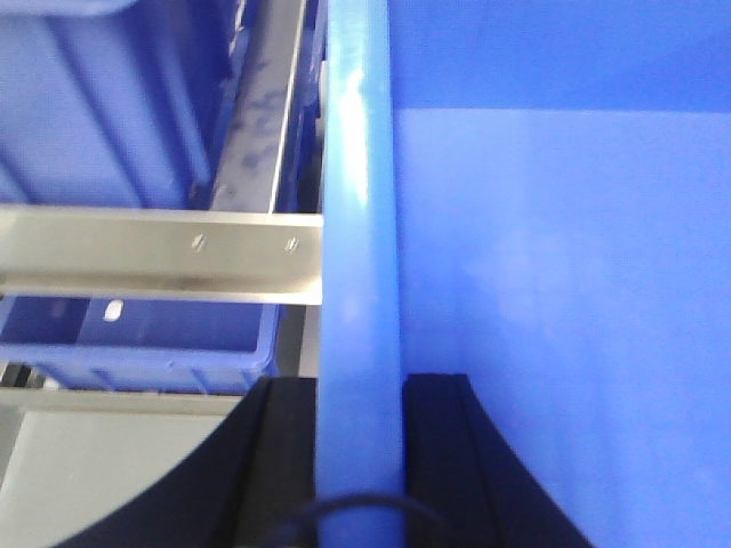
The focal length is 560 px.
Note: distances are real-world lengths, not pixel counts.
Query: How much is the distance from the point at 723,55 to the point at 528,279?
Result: The actual distance between the point at 723,55 and the point at 528,279 is close to 0.143 metres.
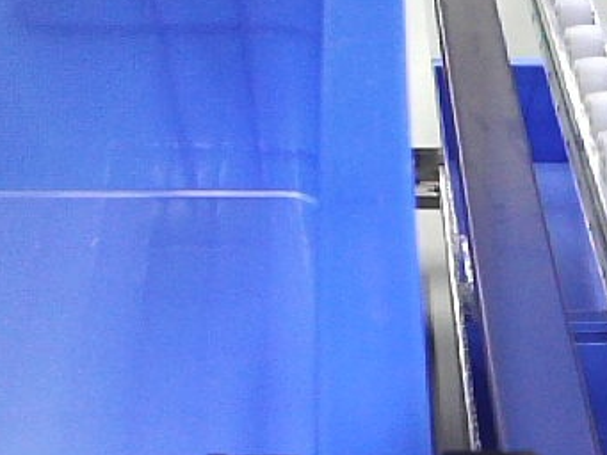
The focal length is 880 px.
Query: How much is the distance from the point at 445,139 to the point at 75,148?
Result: The actual distance between the point at 445,139 and the point at 75,148 is close to 0.173 metres.
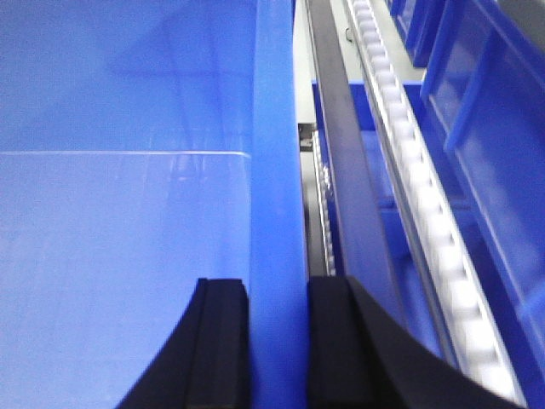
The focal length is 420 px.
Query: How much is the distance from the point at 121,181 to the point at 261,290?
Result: The actual distance between the point at 121,181 and the point at 261,290 is close to 0.233 metres.
